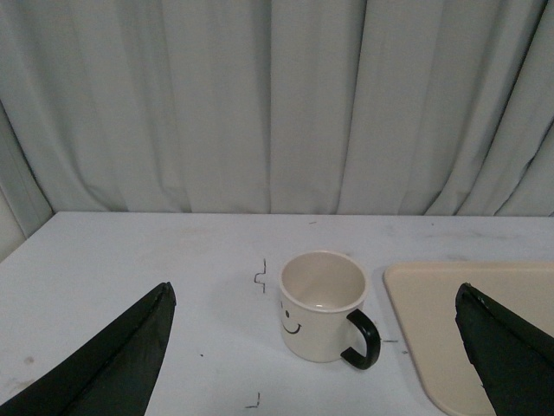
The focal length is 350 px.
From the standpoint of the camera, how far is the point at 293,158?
21.59 inches

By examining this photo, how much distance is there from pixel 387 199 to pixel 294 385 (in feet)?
1.19

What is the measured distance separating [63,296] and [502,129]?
0.67m

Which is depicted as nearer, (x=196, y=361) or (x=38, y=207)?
(x=196, y=361)

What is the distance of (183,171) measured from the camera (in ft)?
1.86

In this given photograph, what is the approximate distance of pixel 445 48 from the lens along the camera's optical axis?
45.8 centimetres

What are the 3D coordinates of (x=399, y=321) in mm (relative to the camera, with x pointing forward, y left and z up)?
(416, -148, -130)

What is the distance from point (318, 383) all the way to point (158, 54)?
45.5cm

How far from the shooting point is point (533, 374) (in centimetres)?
7.3

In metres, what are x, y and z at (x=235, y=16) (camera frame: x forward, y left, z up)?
(0.435, 0.052, 0.250)

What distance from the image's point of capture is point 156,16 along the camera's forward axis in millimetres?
442

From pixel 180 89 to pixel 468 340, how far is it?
479mm

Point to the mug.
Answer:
[322,303]

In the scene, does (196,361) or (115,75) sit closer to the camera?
(196,361)

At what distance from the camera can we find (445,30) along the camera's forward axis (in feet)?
1.46

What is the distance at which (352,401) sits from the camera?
33.4 centimetres

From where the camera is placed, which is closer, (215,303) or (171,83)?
(215,303)

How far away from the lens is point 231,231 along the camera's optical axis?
583mm
